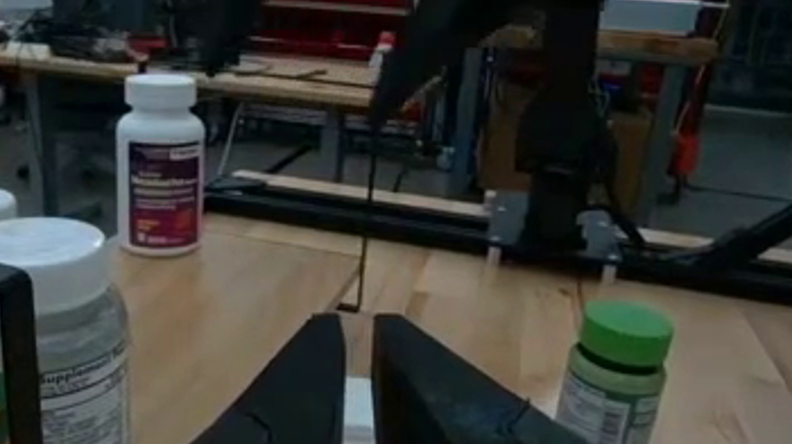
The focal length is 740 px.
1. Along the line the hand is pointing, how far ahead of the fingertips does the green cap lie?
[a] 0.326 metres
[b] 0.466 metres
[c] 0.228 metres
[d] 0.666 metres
c
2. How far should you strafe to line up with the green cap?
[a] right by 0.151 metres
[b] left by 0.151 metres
a
